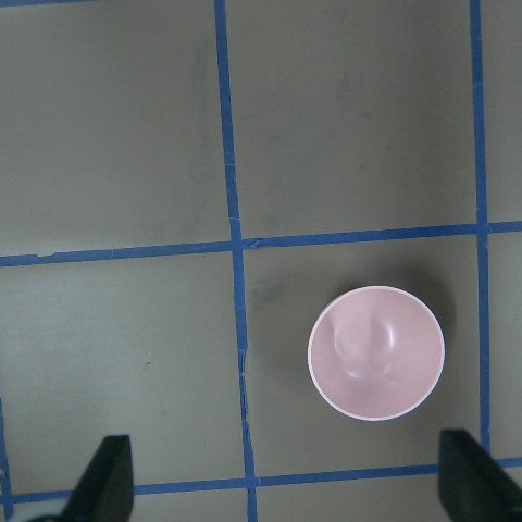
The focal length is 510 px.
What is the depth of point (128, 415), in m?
0.492
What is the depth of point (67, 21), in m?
0.454
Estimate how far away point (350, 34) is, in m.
0.457
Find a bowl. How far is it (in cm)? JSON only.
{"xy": [375, 352], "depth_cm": 48.0}
